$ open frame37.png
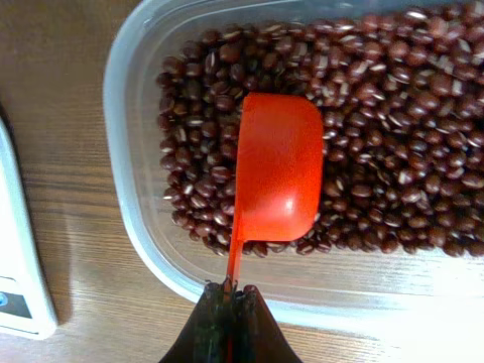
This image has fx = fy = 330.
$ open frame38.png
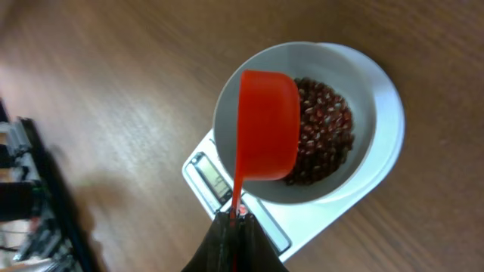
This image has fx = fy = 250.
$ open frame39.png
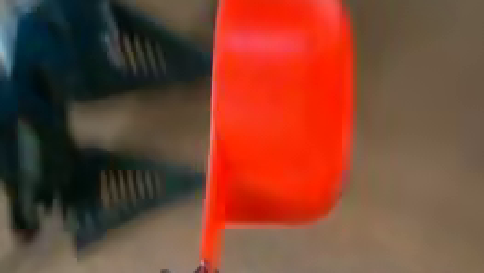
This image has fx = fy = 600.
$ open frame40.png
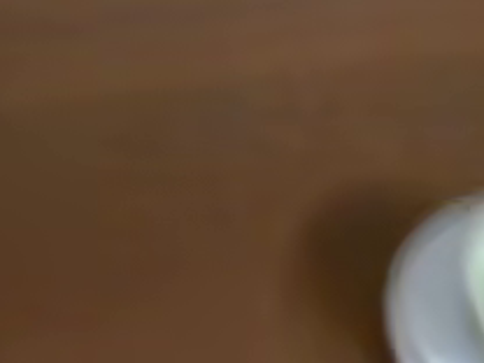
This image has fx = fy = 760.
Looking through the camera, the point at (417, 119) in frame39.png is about 462 mm away.
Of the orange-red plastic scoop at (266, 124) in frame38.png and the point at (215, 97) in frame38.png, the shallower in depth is the orange-red plastic scoop at (266, 124) in frame38.png.
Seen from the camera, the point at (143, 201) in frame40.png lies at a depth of 514 mm.
